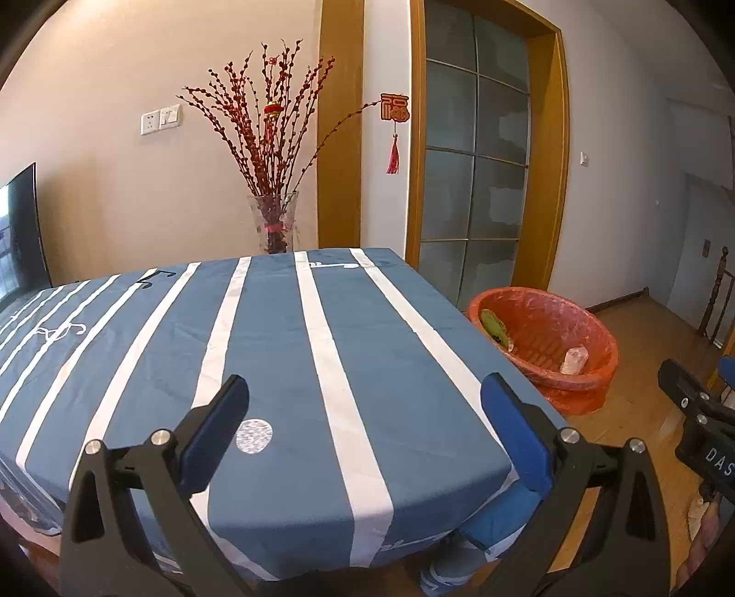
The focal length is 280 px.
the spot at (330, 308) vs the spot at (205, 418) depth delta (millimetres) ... 333
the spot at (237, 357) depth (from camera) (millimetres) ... 299
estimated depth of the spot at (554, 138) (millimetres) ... 1164
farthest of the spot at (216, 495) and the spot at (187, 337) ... spot at (187, 337)
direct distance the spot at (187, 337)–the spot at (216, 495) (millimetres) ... 238
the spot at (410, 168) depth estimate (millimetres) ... 1009
